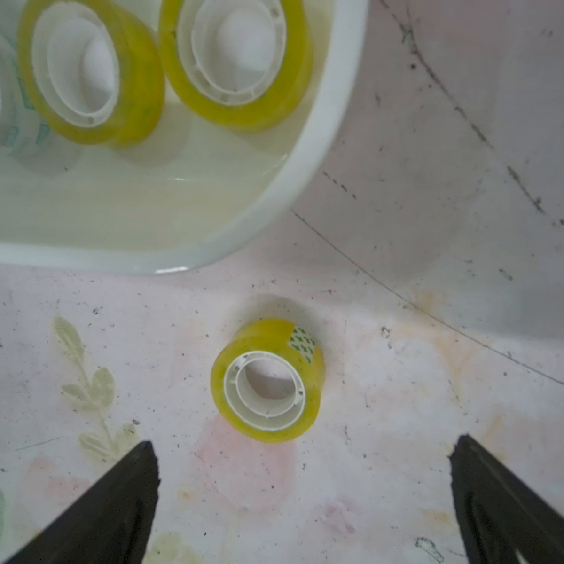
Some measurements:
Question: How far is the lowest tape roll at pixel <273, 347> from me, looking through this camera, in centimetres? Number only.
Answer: 12.8

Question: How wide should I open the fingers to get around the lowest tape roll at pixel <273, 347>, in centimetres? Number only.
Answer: 4.7

